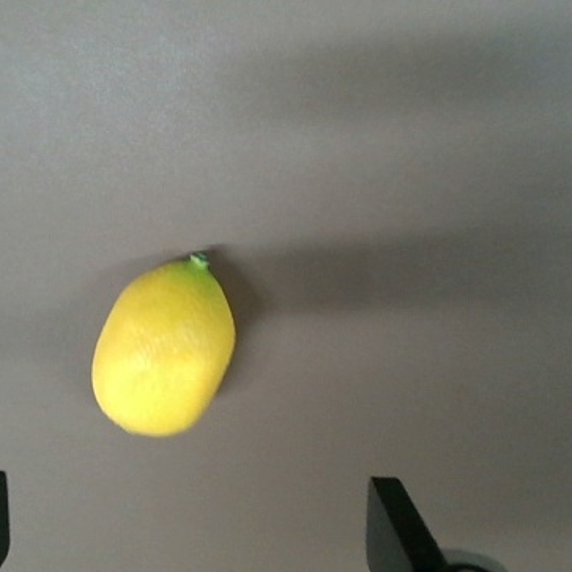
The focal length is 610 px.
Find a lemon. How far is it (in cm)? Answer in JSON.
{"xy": [167, 339], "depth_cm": 27.7}
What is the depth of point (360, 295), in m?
0.311
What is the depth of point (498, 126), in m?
0.280
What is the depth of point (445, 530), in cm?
34.7
